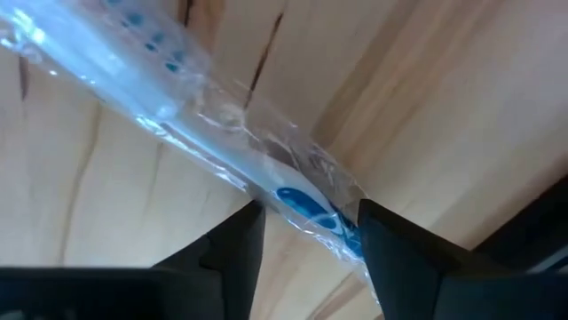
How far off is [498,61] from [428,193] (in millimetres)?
43

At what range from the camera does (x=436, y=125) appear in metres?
0.084

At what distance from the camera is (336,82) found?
0.232 feet

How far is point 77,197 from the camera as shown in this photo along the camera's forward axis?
0.284 feet

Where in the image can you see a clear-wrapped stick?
[205,133]

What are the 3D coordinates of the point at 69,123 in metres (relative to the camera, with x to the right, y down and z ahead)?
(-0.056, -0.010, 0.074)

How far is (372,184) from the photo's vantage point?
0.308 ft

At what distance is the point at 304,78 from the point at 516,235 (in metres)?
0.108

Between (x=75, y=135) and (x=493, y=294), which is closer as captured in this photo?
(x=493, y=294)

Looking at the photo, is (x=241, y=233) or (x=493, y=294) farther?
(x=241, y=233)

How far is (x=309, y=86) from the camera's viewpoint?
0.231 feet

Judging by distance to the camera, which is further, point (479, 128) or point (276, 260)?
point (276, 260)

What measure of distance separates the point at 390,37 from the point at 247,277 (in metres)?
0.072

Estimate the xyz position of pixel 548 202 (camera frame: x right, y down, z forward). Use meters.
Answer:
(0.098, 0.015, 0.105)

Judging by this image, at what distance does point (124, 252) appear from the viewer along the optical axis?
103 millimetres

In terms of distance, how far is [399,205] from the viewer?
0.099 metres

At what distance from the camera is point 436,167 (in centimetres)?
8.9
